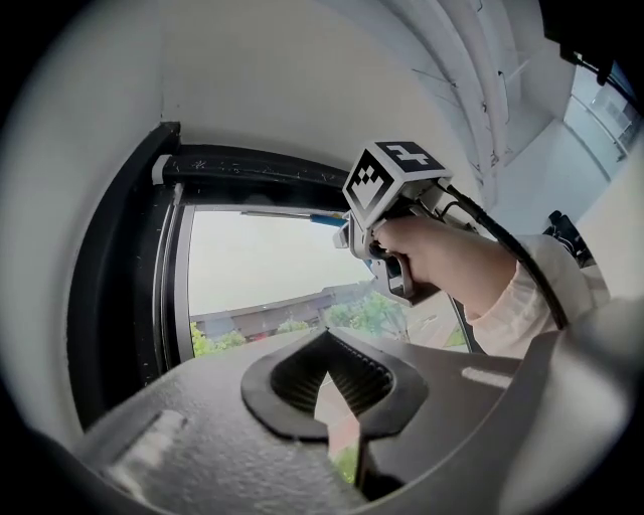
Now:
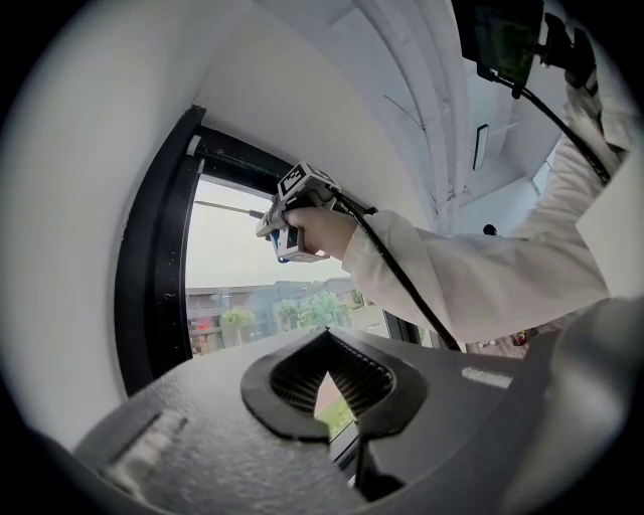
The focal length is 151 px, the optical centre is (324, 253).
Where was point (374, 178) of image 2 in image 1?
hidden
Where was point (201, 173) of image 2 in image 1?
[178, 203]
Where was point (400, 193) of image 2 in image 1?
[451, 167]
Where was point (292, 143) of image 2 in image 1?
[306, 131]
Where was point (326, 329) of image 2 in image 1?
on the gripper
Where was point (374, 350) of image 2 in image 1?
on the gripper
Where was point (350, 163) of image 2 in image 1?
hidden
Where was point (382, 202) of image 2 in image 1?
hidden
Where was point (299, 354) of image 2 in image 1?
on the gripper
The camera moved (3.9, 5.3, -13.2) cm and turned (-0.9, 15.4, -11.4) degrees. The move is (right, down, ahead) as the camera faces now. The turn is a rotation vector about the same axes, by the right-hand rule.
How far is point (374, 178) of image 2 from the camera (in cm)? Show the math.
Match in image 1: hidden, so can't triangulate
Estimated depth ≈ 60.8 cm
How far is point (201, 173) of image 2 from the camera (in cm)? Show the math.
Match in image 1: (178, 203)
Lens distortion: too large to triangulate
Estimated depth ≈ 22.4 cm
